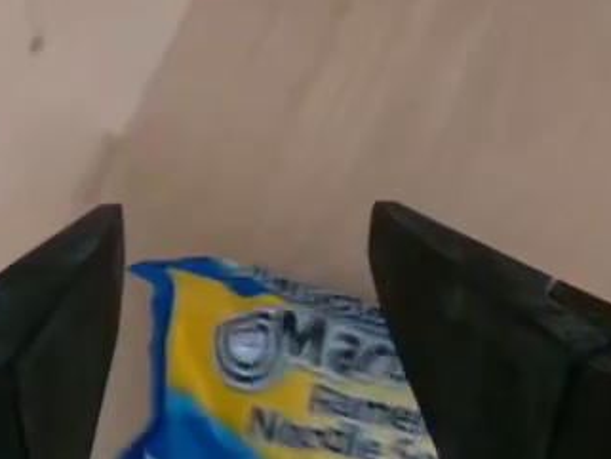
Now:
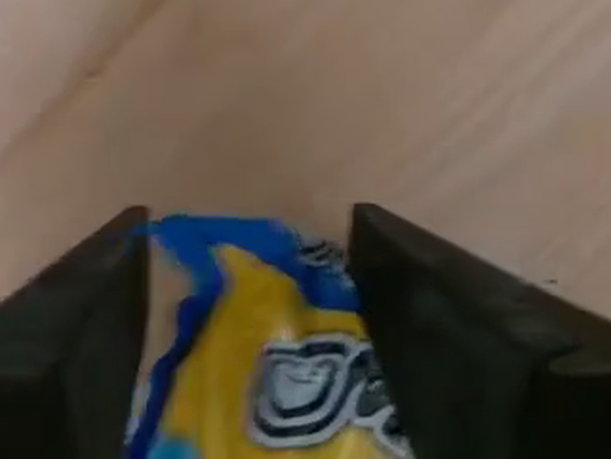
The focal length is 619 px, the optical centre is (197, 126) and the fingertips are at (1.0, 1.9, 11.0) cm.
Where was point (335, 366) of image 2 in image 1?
[267, 329]
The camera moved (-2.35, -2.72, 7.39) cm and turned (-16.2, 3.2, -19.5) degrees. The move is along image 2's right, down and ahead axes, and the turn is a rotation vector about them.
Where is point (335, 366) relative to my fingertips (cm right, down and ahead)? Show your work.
Same point in image 1: (267, 329)
Lens distortion: small
Corrected for the turn = (267, 329) rotated by (16.2, -3.2, 19.5) degrees = (191, 155)
Shift in y = 155 - 366 = -211 px
Pixels from centre = 155 - 126 = 29 px
Depth = (focal length * move down - pixels from centre * move ahead) / shift = (619 * (-2.72) - 29 * 7.39) / (-211) = (-1683.68 - 214.31) / (-211) = -1897.99 / (-211) = 9.0 cm
Right of the camera = (x - centre x) * depth / focal length = (335 - 197) * 9.0 / 619 = 2.0 cm
Down from the camera = (y - centre y) * depth / focal length = (366 - 126) * 9.0 / 619 = 3.5 cm
Offset = (right, down, depth) - fingertips = (2.0, 3.5, 9.0) - (1.0, 1.9, 11.0) = (1.0, 1.6, -2.0) cm
Is that point where the fingertips would close? yes
